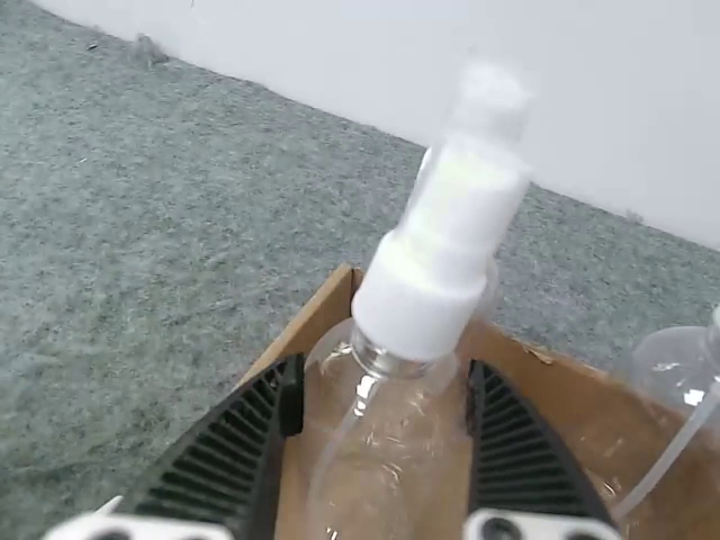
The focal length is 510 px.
Between pixel (219, 132) and pixel (72, 21), how far is it (inches)? Just the number.
9.7
Given 5 inches, is pixel (636, 25) nearer the camera than that? (Y/N)
N.
From where this photo was taken, how far away is pixel (232, 465) (inches)? Just the number.
3.6
Depth estimate for pixel (509, 448), please. Give it in inches. Just the number.
3.7
Compared with pixel (219, 132), is pixel (72, 21) farther from the camera? (Y/N)
Y.
What's the depth to pixel (230, 279) (inches)? Just the number.
12.0
Need depth of pixel (568, 314) from the camera. Give it in inches. Just the number.
13.3
